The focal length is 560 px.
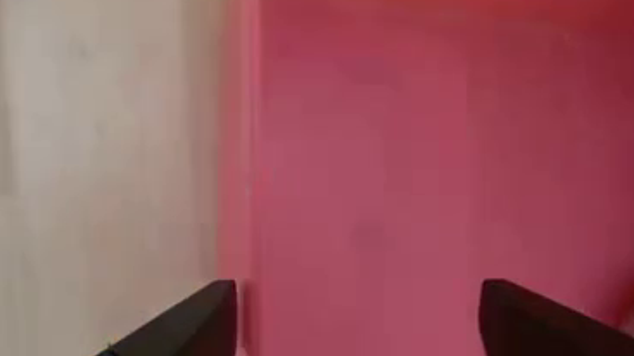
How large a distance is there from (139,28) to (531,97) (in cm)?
13.6

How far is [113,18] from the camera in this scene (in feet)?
0.509

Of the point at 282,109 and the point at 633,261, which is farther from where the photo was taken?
the point at 633,261

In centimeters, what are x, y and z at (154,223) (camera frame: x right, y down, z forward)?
(-4.6, 1.3, 15.6)

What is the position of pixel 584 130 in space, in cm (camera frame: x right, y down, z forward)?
(10.0, -1.8, 21.2)

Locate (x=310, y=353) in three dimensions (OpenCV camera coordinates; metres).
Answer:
(-0.002, 0.054, 0.169)

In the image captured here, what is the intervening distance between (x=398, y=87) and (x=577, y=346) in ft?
0.400

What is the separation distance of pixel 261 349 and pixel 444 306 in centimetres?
6.4

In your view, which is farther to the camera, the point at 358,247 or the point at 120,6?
the point at 358,247

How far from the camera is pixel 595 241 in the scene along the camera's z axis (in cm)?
21.0

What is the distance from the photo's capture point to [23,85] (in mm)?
146

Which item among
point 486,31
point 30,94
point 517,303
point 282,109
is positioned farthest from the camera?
point 486,31

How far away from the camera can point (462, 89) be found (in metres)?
0.194

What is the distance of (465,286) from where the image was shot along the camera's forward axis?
189 millimetres

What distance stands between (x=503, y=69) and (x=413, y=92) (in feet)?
0.124

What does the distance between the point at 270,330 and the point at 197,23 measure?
9.3 centimetres

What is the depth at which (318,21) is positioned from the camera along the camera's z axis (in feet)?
0.578

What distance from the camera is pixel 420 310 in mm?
183

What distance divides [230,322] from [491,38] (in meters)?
0.148

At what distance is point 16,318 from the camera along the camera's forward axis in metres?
0.142

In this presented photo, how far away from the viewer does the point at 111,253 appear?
151mm

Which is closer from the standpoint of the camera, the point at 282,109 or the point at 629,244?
the point at 282,109

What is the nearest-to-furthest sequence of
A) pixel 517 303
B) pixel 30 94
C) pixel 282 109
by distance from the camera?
pixel 517 303 → pixel 30 94 → pixel 282 109
